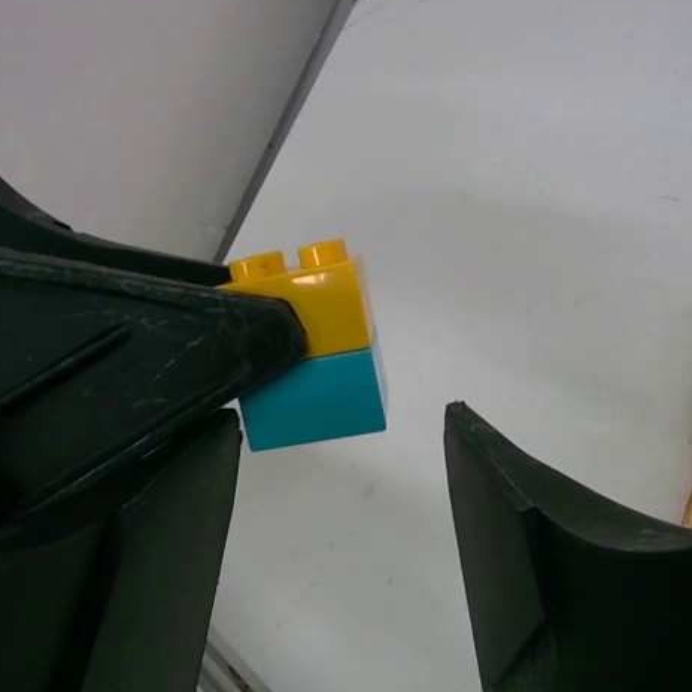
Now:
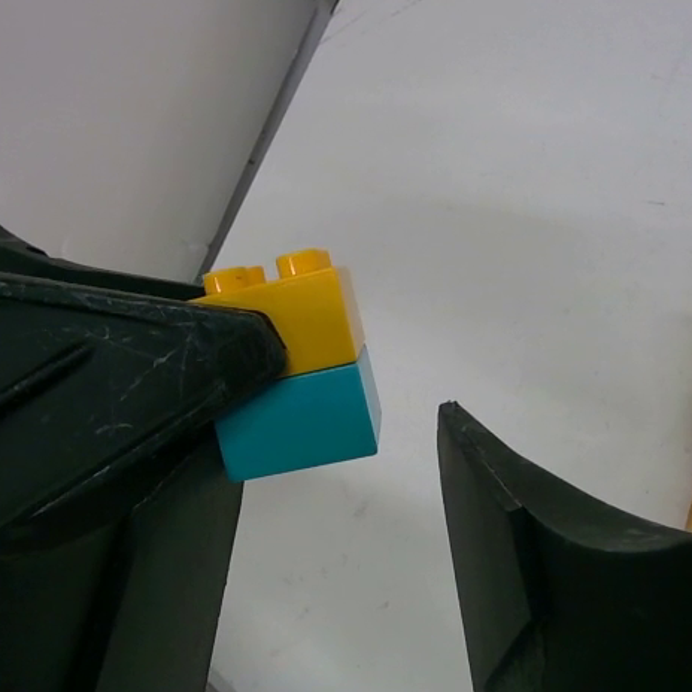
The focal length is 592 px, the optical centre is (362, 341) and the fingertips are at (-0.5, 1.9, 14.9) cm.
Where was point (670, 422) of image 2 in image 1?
[674, 414]
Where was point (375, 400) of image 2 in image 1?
[384, 380]
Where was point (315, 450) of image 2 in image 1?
[330, 425]
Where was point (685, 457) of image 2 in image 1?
[687, 448]
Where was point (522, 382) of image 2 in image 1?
[531, 372]
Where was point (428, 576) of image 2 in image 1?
[432, 557]
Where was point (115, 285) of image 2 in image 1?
[148, 269]
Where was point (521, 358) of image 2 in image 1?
[530, 348]
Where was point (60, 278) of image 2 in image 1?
[99, 262]
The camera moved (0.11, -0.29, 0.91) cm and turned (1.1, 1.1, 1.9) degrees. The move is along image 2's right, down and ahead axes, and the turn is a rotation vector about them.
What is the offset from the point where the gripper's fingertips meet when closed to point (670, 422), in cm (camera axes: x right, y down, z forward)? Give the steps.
Same point in image 1: (674, 414)
Lens distortion: small
Without the rotation = (674, 414) rotated by (-1.1, -1.1, -1.9) degrees = (663, 415)
Shift in x = 663 - 670 = -7 px, too small to triangulate
Estimated depth ≈ 32.8 cm
Right of the camera ≈ 17.3 cm
Down from the camera ≈ 4.6 cm
From the fingertips = (right, down, depth) - fingertips = (17.3, 4.6, 32.8) - (-0.5, 1.9, 14.9) = (17.8, 2.7, 17.9) cm
Would closing now pinch that exact spot? no
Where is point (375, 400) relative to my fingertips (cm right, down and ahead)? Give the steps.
Same point in image 1: (384, 380)
Lens distortion: small
Without the rotation = (384, 380) rotated by (-1.1, -1.1, -1.9) degrees = (374, 391)
Shift in y = 391 - 400 = -9 px, too small to triangulate
Estimated depth ≈ 12.9 cm
Right of the camera = (x - centre x) × depth / focal length = (375 - 362) × 12.9 / 592 = 0.3 cm
Down from the camera = (y - centre y) × depth / focal length = (400 - 341) × 12.9 / 592 = 1.3 cm
From the fingertips = (right, down, depth) - fingertips = (0.3, 1.3, 12.9) - (-0.5, 1.9, 14.9) = (0.8, -0.6, -2.0) cm
Would closing now pinch that exact spot? no
